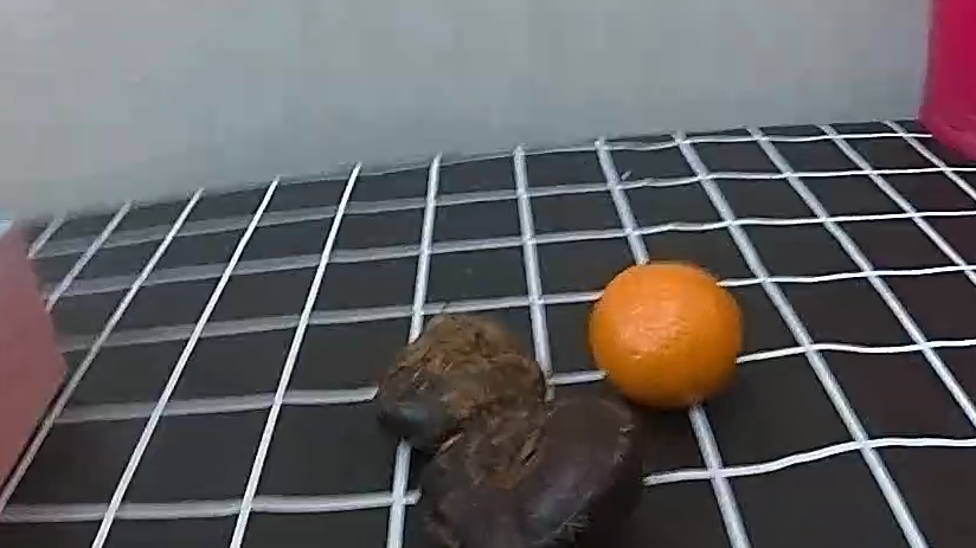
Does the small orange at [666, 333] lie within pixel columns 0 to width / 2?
no

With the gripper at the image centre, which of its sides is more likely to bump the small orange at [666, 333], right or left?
right

